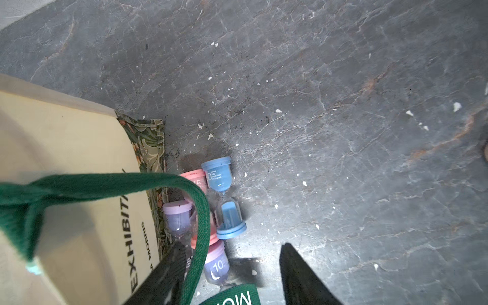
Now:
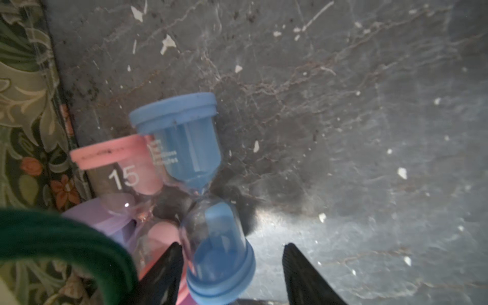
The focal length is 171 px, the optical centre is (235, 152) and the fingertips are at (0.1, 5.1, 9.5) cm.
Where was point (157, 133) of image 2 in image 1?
[209, 167]
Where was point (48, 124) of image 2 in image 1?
[155, 168]
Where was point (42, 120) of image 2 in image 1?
[153, 166]
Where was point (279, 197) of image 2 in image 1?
[256, 197]
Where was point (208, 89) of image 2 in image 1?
[225, 152]
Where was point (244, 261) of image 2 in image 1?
[241, 222]
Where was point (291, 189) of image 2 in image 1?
[261, 193]
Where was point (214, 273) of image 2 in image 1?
[228, 225]
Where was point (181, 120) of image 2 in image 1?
[218, 165]
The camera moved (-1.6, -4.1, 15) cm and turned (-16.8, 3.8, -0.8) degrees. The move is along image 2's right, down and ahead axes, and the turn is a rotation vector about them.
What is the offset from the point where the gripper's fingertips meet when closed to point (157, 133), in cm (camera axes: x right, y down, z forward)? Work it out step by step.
Match in image 1: (209, 167)
Lens distortion: small, but non-square pixels can throw off triangulation
Estimated depth ≈ 8.1 cm
Right of the camera = (x - centre x) · depth / focal length = (157 - 235) · 8.1 / 171 = -3.7 cm
Down from the camera = (y - centre y) · depth / focal length = (133 - 152) · 8.1 / 171 = -0.9 cm
Offset = (right, down, depth) - fingertips = (-3.7, -0.9, 8.1) - (0.1, 5.1, 9.5) = (-3.8, -6.0, -1.4) cm
Would the fingertips close on that exact spot? no
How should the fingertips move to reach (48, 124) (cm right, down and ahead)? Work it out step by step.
Match in image 1: (155, 168)
Lens distortion: small
Without the rotation = (155, 168) rotated by (16.8, -3.8, 0.8) degrees = (139, 116)
Disparity in x = 139 - 48 = 91 px
Pixels from centre = 139 - 235 = -96 px
Depth = (focal length · move right - pixels from centre · move ahead) / disparity = (171 · (-1.6) - (-96) · 15) / 91 = (-273.6 - (-1440)) / 91 = 1166.4 / 91 = 12.8 cm
Right of the camera = (x - centre x) · depth / focal length = (48 - 235) · 12.8 / 171 = -14.0 cm
Down from the camera = (y - centre y) · depth / focal length = (124 - 152) · 12.8 / 171 = -2.1 cm
Offset = (right, down, depth) - fingertips = (-14.0, -2.1, 12.8) - (0.1, 5.1, 9.5) = (-14.1, -7.2, 3.3) cm
Would the fingertips close on that exact spot? no
